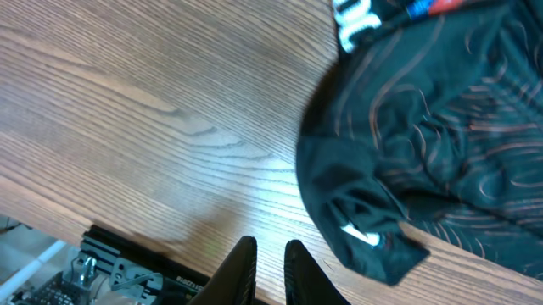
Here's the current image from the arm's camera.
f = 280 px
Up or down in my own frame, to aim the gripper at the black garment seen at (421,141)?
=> down
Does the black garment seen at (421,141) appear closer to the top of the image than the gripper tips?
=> yes
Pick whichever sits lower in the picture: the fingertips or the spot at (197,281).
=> the spot at (197,281)
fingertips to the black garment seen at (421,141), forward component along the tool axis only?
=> 15.6 centimetres
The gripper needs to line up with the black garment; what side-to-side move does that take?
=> right by 13.4 centimetres
